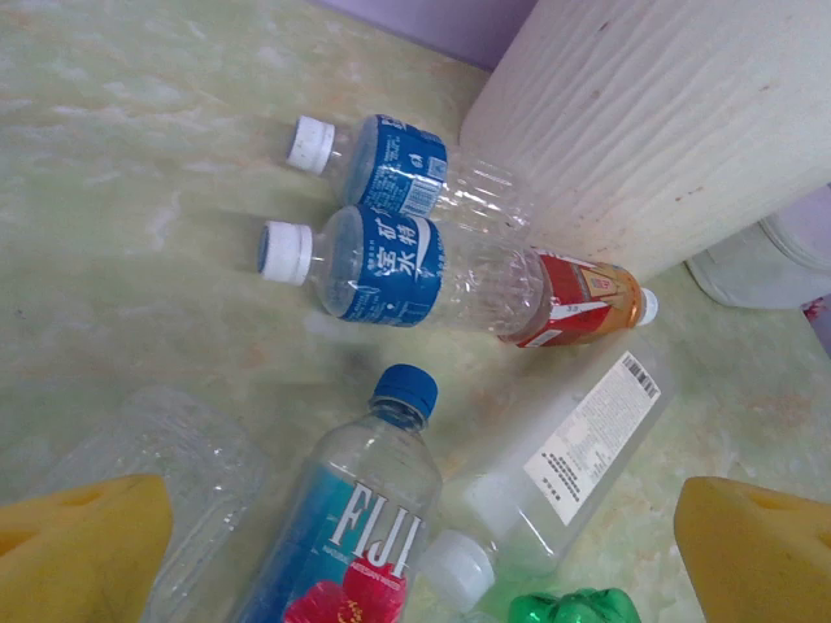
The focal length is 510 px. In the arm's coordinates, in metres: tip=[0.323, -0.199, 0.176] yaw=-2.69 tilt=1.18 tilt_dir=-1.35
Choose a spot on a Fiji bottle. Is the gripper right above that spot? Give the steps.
Fiji bottle: pixel (351, 532)
Where the gripper would land: (236, 570)
Error right in the image: about 0.029 m
Error up in the image: about 0.009 m
Image right, in the arm's axes = (cos(yaw), sin(yaw)) = (cos(-2.69), sin(-2.69)) = (-0.900, -0.436)
Image up, in the arm's axes = (-sin(yaw), cos(yaw)) = (0.436, -0.900)
Move = error right * image right + error up * image up = 0.029 * (-0.900, -0.436) + 0.009 * (0.436, -0.900) = (-0.022, -0.021) m
Target = tip + move = (0.323, -0.199) + (-0.022, -0.021) = (0.301, -0.220) m
Distance to move = sqrt((-0.022)^2 + (-0.021)^2) = 0.030 m
Lined up (within 0.02 m)? 0.030 >= 0.02, so no
